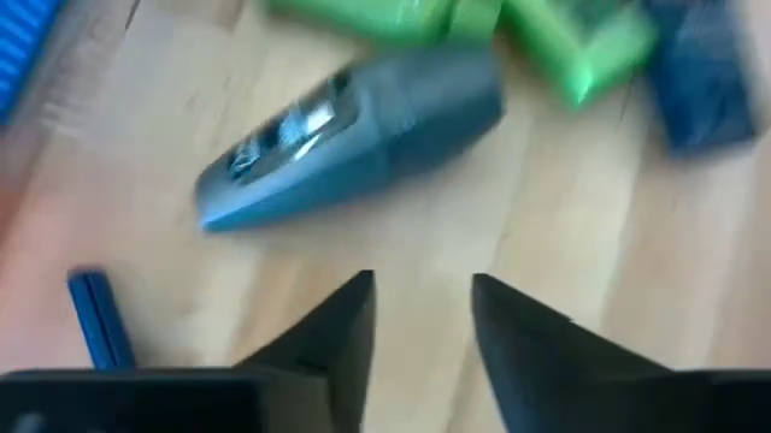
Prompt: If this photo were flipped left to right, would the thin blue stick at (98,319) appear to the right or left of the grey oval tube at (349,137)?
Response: right

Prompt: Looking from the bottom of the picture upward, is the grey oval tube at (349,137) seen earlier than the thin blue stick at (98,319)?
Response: no

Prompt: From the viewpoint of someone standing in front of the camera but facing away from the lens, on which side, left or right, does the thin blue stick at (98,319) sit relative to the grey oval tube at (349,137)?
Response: left

